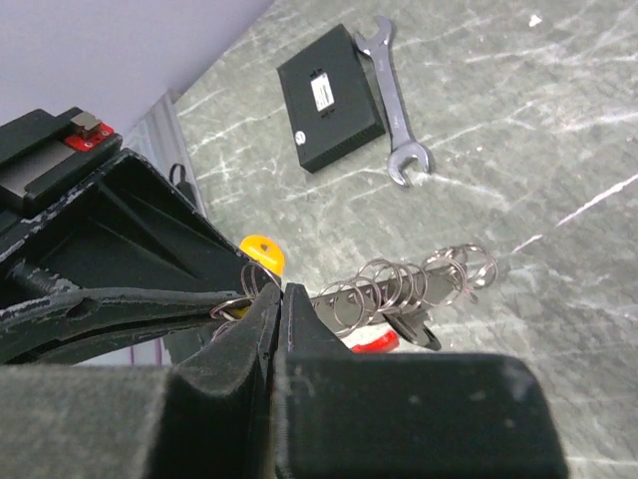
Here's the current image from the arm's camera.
- width of the black box, in centimetres? Just the number.
= 10.4
- From this vantage point, how far off is the wrench, in centimetres? Just the number.
= 47.7
- Work out which of the black box and the yellow key is closer to the camera.
= yellow key
